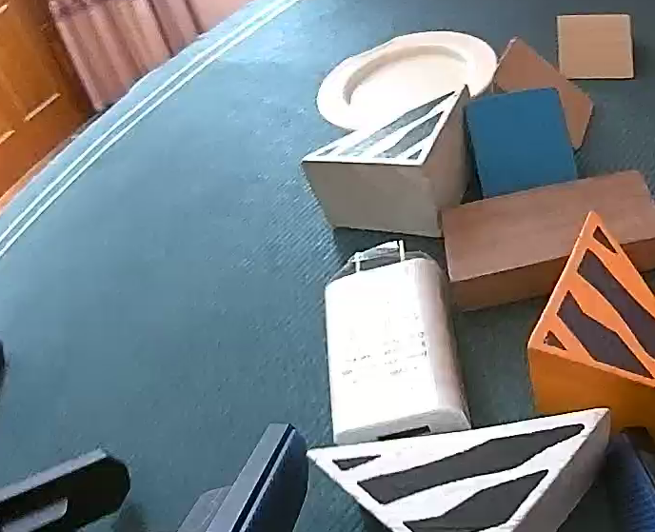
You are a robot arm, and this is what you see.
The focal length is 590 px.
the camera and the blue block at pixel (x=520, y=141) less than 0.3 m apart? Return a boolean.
True
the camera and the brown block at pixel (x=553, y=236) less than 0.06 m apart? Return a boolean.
False
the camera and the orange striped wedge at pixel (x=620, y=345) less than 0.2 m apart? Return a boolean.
True
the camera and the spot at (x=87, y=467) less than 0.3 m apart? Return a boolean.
True
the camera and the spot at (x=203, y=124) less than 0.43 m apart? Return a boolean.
True
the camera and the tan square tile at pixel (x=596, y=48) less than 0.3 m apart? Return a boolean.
True
